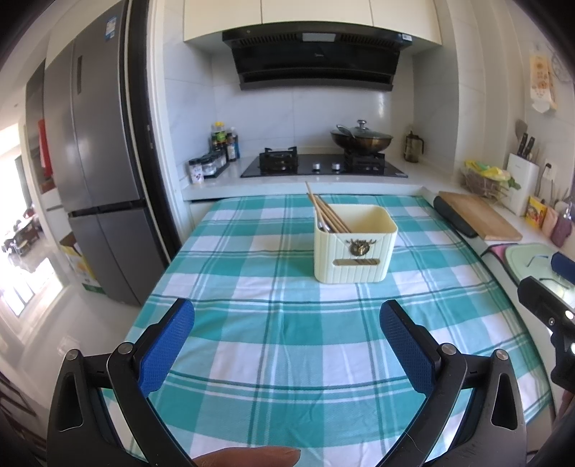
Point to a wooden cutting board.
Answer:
[478,219]

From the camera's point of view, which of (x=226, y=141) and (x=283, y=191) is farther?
(x=226, y=141)

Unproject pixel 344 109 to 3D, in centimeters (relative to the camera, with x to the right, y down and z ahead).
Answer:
(35.5, -77.2, 114.0)

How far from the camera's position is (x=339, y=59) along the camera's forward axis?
33.58 inches

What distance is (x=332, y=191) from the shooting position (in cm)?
83.0

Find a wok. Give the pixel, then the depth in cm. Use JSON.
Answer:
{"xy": [361, 138], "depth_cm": 86.6}

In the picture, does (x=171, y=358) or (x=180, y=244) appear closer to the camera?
(x=171, y=358)

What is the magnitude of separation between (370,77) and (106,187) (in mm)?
1505

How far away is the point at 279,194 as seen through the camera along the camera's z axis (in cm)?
85.2

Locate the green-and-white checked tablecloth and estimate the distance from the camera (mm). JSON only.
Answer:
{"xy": [288, 345], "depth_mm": 337}

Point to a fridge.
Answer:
(97, 180)

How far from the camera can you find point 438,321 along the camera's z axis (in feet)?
1.087

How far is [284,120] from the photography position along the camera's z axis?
1206 mm

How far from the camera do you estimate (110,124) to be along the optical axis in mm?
636

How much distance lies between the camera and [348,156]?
101.9cm

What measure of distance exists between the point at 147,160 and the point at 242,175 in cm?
42.2

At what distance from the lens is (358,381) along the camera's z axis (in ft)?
0.879

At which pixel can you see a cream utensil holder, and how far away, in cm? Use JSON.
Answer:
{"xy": [354, 244], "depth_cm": 39.2}

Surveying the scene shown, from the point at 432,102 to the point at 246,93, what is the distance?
42.49 inches

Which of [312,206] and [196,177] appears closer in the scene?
[312,206]

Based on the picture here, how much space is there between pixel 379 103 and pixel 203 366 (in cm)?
148.3

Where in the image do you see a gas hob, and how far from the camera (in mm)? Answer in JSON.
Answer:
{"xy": [323, 167], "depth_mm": 978}

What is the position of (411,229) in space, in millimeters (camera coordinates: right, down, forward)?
(388, -25, 608)
